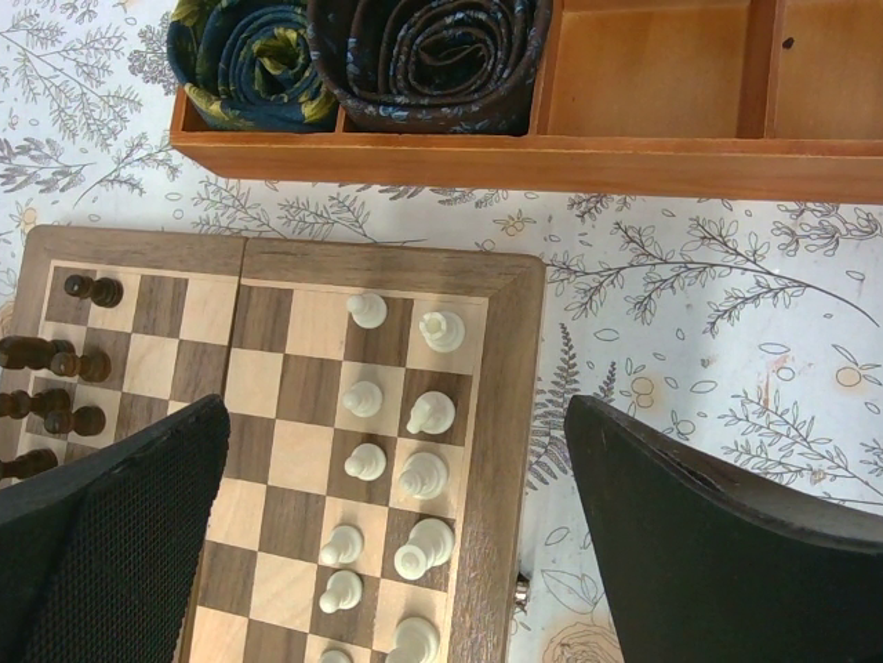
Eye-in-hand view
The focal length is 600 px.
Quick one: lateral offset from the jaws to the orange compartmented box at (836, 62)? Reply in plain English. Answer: Maybe 18.3 cm right.
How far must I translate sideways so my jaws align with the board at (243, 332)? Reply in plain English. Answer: It comes to 7.5 cm left.
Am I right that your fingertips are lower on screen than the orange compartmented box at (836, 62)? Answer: Yes.
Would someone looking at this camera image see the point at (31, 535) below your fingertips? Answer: Yes.
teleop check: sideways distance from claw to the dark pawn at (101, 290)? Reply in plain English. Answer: For the dark pawn at (101, 290): 15.4 cm left.
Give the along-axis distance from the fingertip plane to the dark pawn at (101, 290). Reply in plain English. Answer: About 13.3 cm along the axis.
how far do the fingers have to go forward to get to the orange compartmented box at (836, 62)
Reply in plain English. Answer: Roughly 16.6 cm.
